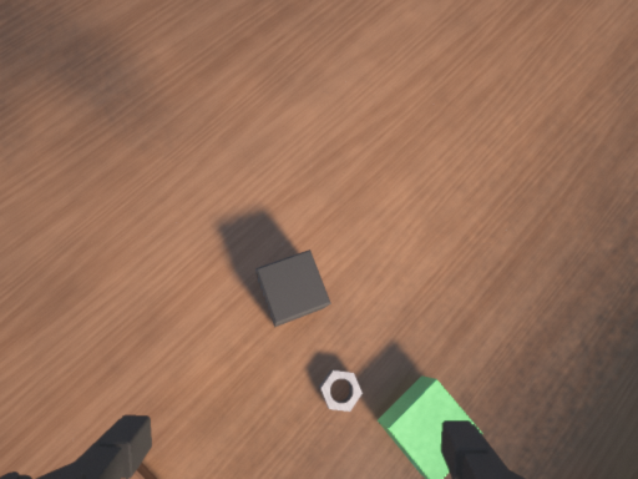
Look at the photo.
The nut at (352,396) is how far from the block at (292,287)?
My estimate is 9.0 centimetres.
What's the distance between the point at (3,401) and the point at (514,286)?
Around 38.7 centimetres.
what depth is the nut at (352,396) at
Roughly 28.2 centimetres from the viewpoint.
Tell me which of the point at (90,67) and the block at (292,287) is more distant from the lens.
It would be the point at (90,67).
how far away is the point at (514,286) from the camera in this shot
It's about 33.1 centimetres away.
